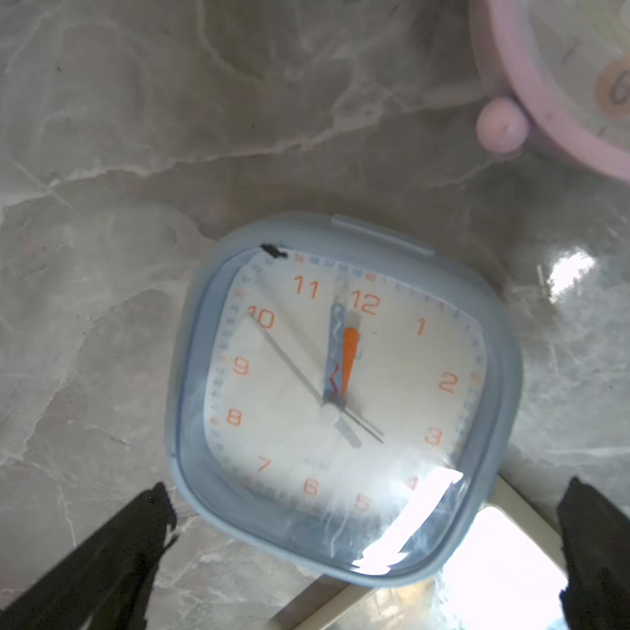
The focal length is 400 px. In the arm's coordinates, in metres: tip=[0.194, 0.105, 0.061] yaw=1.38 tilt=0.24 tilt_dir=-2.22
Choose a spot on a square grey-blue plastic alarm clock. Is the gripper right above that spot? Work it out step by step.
Square grey-blue plastic alarm clock: at (345, 389)
Where the gripper would land: (376, 442)
Error right in the image: about -0.010 m
Error up in the image: about 0.015 m
Image right, in the arm's axes = (cos(yaw), sin(yaw)) = (cos(1.38), sin(1.38)) = (0.190, 0.982)
Image up, in the arm's axes = (-sin(yaw), cos(yaw)) = (-0.982, 0.190)
Move = error right * image right + error up * image up = -0.010 * (0.190, 0.982) + 0.015 * (-0.982, 0.190) = (-0.017, -0.007) m
Goal = tip + move = (0.194, 0.105) + (-0.017, -0.007) = (0.177, 0.098) m
Length of the move = sqrt((-0.017)^2 + (-0.007)^2) = 0.018 m
Lined up (within 0.02 m)? 0.018 < 0.02, so yes
